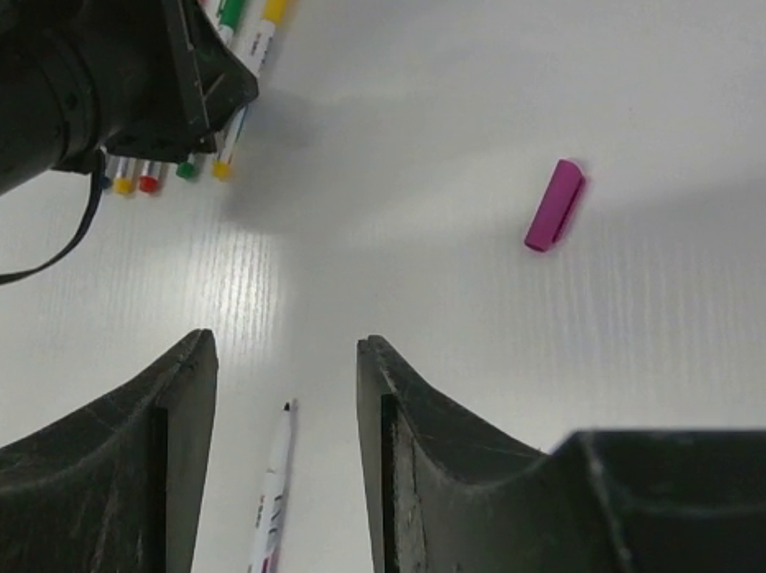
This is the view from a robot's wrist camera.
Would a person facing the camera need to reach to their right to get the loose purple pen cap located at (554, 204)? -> no
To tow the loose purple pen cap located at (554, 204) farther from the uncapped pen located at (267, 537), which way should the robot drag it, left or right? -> right
